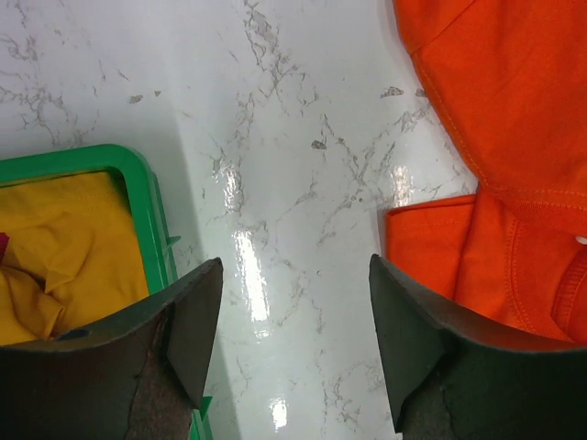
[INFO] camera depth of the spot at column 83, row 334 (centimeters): 7.3
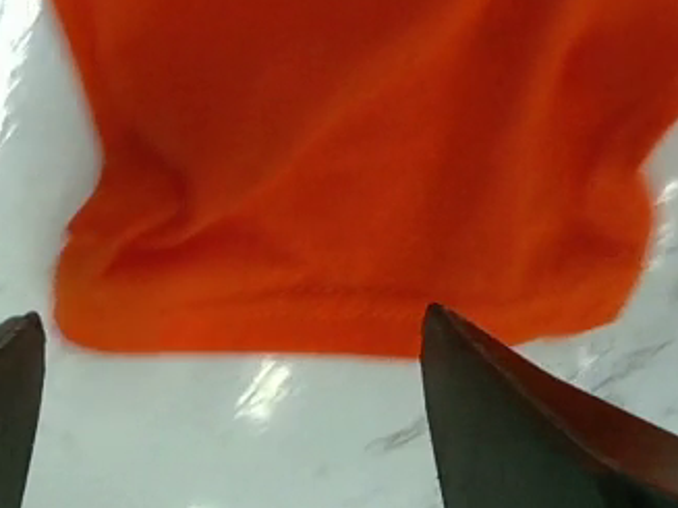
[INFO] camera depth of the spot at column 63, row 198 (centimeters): 18.9
